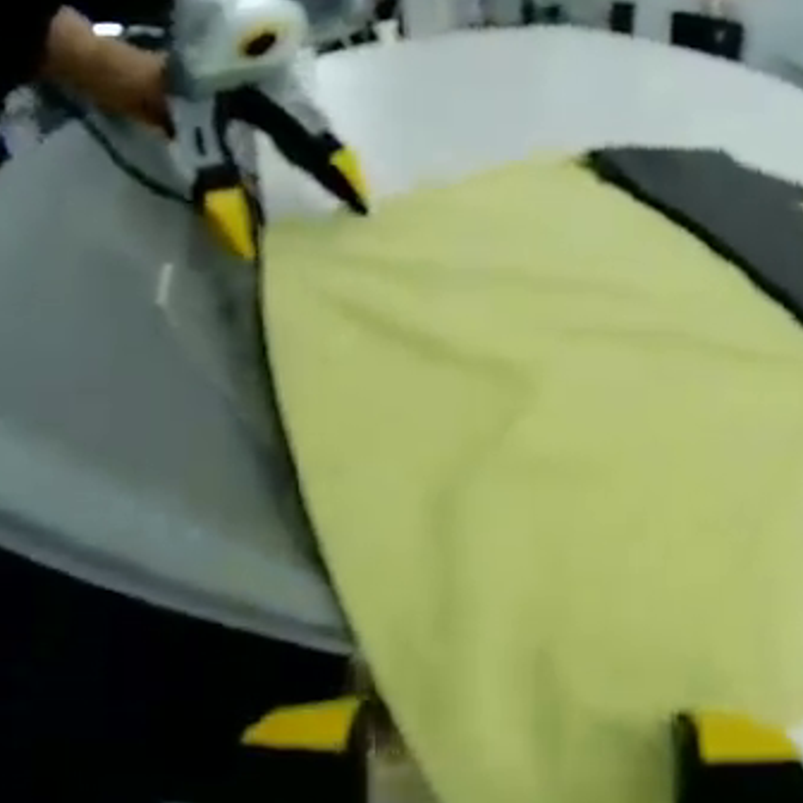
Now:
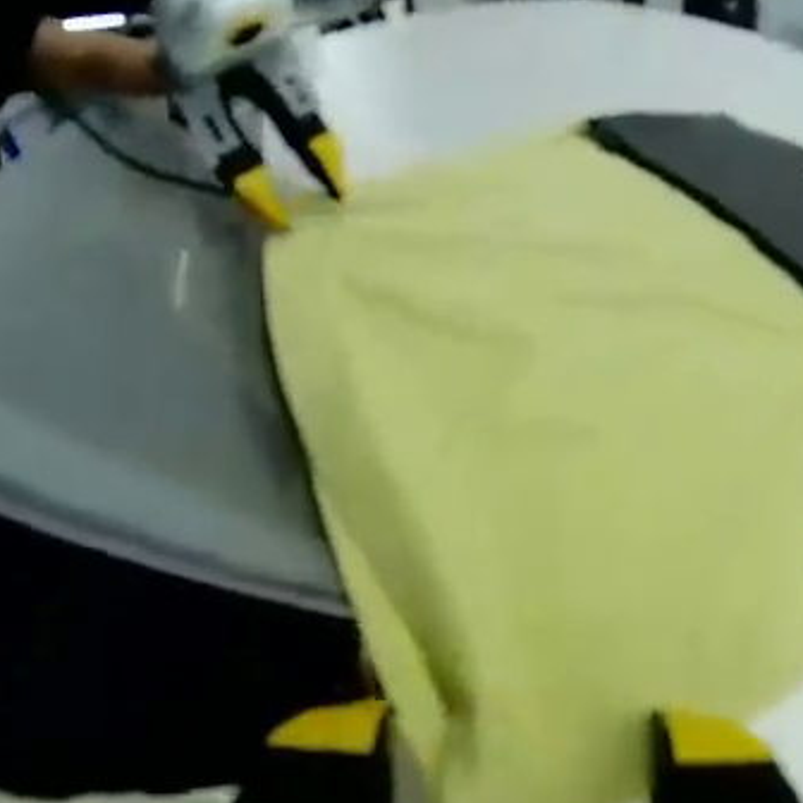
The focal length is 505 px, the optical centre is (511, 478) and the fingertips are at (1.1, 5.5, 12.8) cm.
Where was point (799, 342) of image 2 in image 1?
[797, 377]
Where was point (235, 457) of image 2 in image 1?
[228, 482]
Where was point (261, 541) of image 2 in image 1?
[253, 565]
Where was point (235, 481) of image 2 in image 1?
[227, 506]
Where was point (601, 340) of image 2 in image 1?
[606, 372]
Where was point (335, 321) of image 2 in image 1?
[335, 346]
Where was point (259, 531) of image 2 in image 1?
[251, 556]
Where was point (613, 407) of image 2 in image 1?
[620, 439]
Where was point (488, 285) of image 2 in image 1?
[492, 313]
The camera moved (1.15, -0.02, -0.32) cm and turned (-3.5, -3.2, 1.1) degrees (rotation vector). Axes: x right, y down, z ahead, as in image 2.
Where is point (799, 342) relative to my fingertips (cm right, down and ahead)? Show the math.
Same point in image 1: (797, 377)
Lens distortion: large, but it mostly cancels out here
Without the rotation = (797, 377) rotated by (3.5, 3.2, -1.1) degrees = (838, 334)
Shift in x = 838 - 799 = 39 px
Pixels from centre = 838 - 511 = 327 px
Depth = (focal length × move right - pixels from centre × move ahead) / shift = (505 × 1.15 - 327 × (-0.32)) / 39 = (580.75 - (-104.64)) / 39 = 685.39 / 39 = 17.6 cm
Right of the camera ≈ 11.7 cm
Down from the camera ≈ -5.5 cm
Offset = (right, down, depth) - fingertips = (11.7, -5.5, 17.6) - (1.1, 5.5, 12.8) = (10.6, -11.0, 4.8) cm
Would the fingertips close on that exact spot? no
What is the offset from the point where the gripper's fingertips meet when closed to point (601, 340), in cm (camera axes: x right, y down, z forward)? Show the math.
Same point in image 1: (606, 372)
Lens distortion: small
Without the rotation = (606, 372) rotated by (3.5, 3.2, -1.1) degrees = (635, 336)
Shift in x = 635 - 601 = 34 px
Pixels from centre = 635 - 511 = 124 px
Depth = (focal length × move right - pixels from centre × move ahead) / shift = (505 × 1.15 - 124 × (-0.32)) / 34 = (580.75 - (-39.68)) / 34 = 620.43 / 34 = 18.2 cm
Right of the camera ≈ 3.4 cm
Down from the camera ≈ -5.2 cm
Offset = (right, down, depth) - fingertips = (3.4, -5.2, 18.2) - (1.1, 5.5, 12.8) = (2.3, -10.7, 5.4) cm
Would the fingertips close on that exact spot? no
